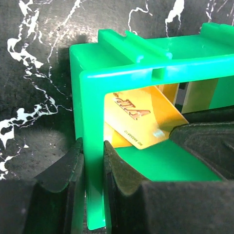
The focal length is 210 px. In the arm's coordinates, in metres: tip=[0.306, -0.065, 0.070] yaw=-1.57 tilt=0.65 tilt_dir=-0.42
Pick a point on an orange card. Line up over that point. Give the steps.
Orange card: at (136, 118)
Spot straight below the gripper: (76, 121)
Offset right in the picture ≈ 0.046 m
Offset up in the picture ≈ 0.008 m
Picture right, in the arm's axes = (cos(yaw), sin(yaw)) = (cos(-1.57), sin(-1.57)) = (0.001, -1.000)
Picture up, in the arm's axes = (-sin(yaw), cos(yaw)) = (1.000, 0.001)
Move = offset right × picture right + offset up × picture up = 0.046 × (0.001, -1.000) + 0.008 × (1.000, 0.001) = (0.008, -0.046) m
New position = tip + move = (0.306, -0.065) + (0.008, -0.046) = (0.314, -0.111) m
Length of the move = √(0.008² + (-0.046)²) = 0.047 m
Already lined up (within 0.02 m)? 0.047 ≥ 0.02, so no
